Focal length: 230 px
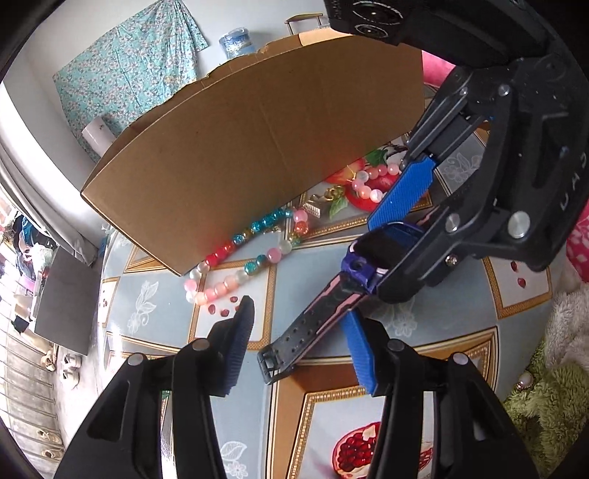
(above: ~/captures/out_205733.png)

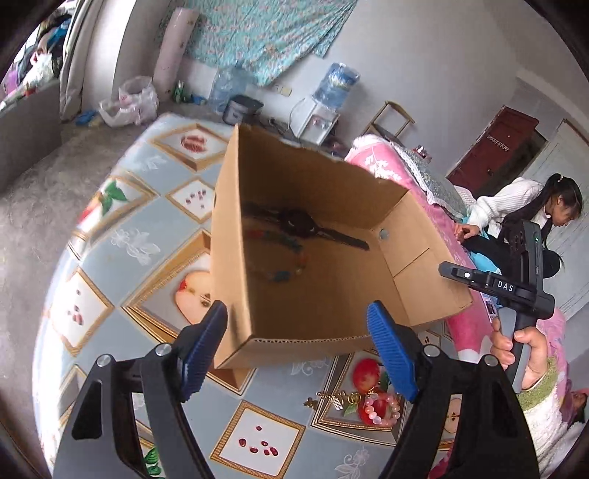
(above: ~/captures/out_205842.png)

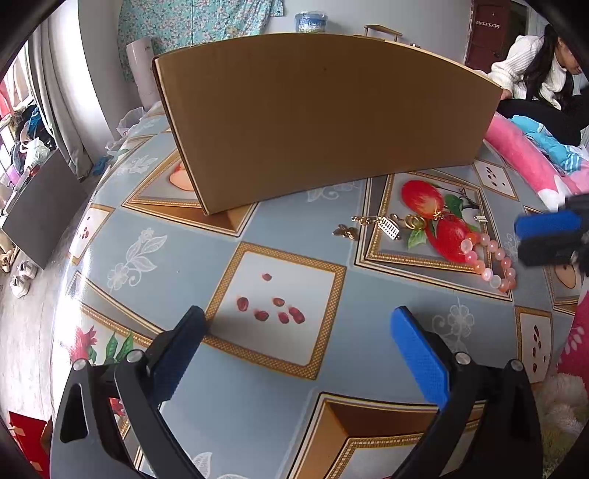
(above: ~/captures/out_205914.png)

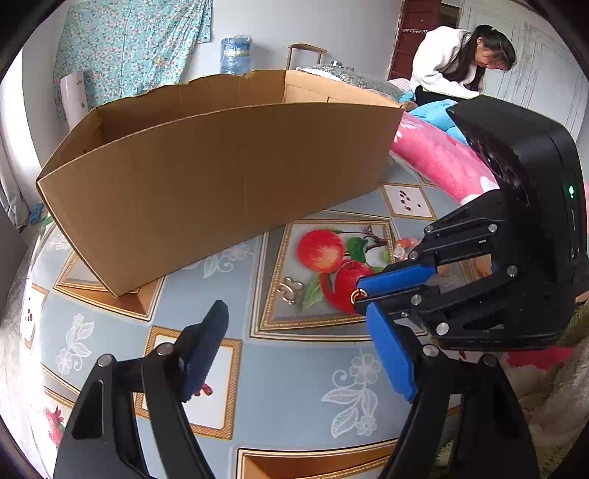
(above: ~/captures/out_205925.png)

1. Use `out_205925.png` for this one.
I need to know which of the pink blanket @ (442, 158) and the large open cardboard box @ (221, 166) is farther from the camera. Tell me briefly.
The pink blanket, I'd say.
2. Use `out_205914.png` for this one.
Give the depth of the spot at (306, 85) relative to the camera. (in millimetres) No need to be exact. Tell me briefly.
Depth: 104 mm.
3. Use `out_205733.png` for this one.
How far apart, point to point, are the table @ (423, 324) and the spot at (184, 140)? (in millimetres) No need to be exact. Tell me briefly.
Close to 176 mm.
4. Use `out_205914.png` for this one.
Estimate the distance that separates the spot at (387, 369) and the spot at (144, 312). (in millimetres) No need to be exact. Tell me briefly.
Just about 148 mm.
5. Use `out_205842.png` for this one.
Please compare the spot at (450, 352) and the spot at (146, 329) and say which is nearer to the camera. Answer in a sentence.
It looks like the spot at (146, 329) is nearer.
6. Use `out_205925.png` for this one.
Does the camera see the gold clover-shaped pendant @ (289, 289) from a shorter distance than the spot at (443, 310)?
No
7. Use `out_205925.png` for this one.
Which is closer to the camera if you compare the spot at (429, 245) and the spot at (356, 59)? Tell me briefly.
Closer: the spot at (429, 245)
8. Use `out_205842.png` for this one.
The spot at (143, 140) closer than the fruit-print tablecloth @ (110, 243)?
No
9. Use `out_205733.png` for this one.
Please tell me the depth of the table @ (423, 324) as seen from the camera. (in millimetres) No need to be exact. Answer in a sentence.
The camera is 108 mm from the table @ (423, 324).
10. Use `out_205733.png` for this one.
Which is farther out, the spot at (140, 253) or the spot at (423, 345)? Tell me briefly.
The spot at (140, 253), I'd say.
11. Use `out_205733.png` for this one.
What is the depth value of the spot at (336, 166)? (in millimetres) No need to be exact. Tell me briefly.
About 189 mm.
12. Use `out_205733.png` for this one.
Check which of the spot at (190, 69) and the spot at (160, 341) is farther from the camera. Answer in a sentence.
I'd go with the spot at (190, 69).
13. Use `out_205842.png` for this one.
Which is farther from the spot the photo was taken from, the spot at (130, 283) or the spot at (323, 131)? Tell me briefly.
Looks like the spot at (323, 131).
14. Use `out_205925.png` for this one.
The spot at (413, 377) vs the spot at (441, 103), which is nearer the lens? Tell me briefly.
The spot at (413, 377), it seems.
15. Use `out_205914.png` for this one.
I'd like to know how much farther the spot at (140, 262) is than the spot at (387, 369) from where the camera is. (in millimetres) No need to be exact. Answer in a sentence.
That's about 39 mm.
